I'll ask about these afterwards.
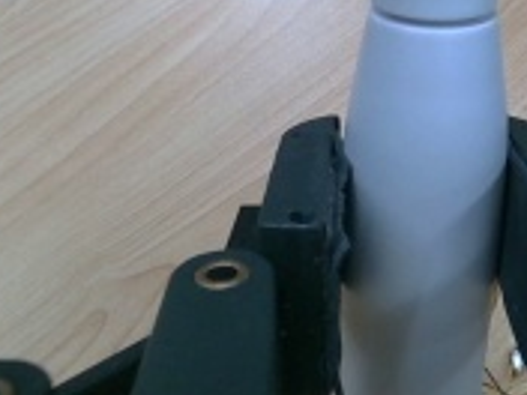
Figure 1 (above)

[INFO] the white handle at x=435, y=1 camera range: 7.8 cm
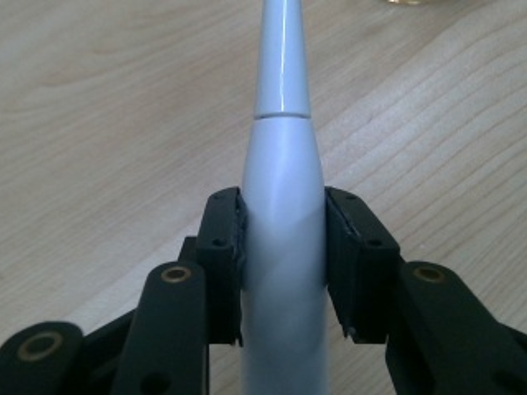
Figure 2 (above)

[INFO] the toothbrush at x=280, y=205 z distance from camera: 9.0 cm
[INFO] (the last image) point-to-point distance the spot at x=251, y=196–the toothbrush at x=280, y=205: 0.8 cm
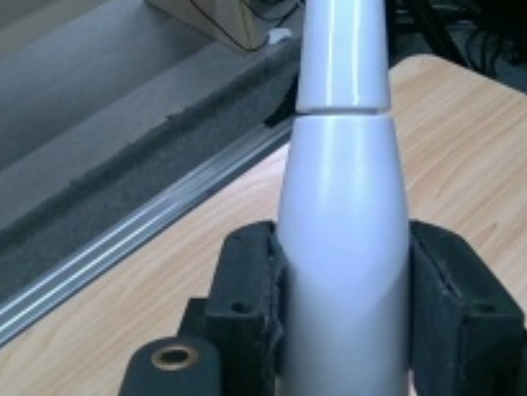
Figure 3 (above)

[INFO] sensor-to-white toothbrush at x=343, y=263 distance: 8.9 cm
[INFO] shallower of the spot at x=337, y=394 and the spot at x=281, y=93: The spot at x=337, y=394
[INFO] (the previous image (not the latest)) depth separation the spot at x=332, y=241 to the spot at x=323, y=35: 8.1 cm
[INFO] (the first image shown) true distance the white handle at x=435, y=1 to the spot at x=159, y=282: 16.5 cm
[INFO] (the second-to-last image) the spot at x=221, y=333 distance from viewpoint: 7.8 cm
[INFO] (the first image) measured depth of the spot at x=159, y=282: 22.4 cm
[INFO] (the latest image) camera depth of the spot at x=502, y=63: 146.6 cm
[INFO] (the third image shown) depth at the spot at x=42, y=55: 182.3 cm
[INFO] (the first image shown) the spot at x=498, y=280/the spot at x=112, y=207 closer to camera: The spot at x=498, y=280
